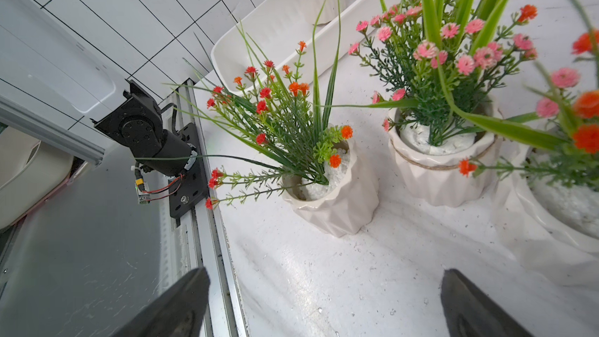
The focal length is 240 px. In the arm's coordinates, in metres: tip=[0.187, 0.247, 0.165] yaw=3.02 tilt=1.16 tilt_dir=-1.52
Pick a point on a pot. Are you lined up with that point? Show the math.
Pot: pixel (338, 213)
Going straight down, the gripper lands at: (388, 316)
Offset right in the picture: about -0.024 m
Offset up in the picture: about 0.069 m
Picture right, in the arm's axes = (cos(yaw), sin(yaw)) = (cos(3.02), sin(3.02)) = (-0.993, 0.121)
Picture up, in the arm's axes = (-sin(yaw), cos(yaw)) = (-0.121, -0.993)
Move = offset right * picture right + offset up * picture up = -0.024 * (-0.993, 0.121) + 0.069 * (-0.121, -0.993) = (0.015, -0.071) m
Target = tip + move = (0.187, 0.247) + (0.015, -0.071) = (0.202, 0.176) m
Length of the move = sqrt(0.015^2 + (-0.071)^2) = 0.073 m
Lined up (within 0.02 m)? 0.073 >= 0.02, so no
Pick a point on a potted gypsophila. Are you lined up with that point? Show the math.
Potted gypsophila: pixel (430, 52)
Going straight down, the gripper lands at: (388, 316)
Offset right in the picture: about 0.065 m
Offset up in the picture: about 0.100 m
Picture right, in the arm's axes = (cos(yaw), sin(yaw)) = (cos(3.02), sin(3.02)) = (-0.993, 0.121)
Picture up, in the arm's axes = (-sin(yaw), cos(yaw)) = (-0.121, -0.993)
Move = offset right * picture right + offset up * picture up = 0.065 * (-0.993, 0.121) + 0.100 * (-0.121, -0.993) = (-0.077, -0.091) m
Target = tip + move = (0.187, 0.247) + (-0.077, -0.091) = (0.110, 0.156) m
Length of the move = sqrt((-0.077)^2 + (-0.091)^2) = 0.119 m
Lined up (within 0.02 m)? 0.119 >= 0.02, so no
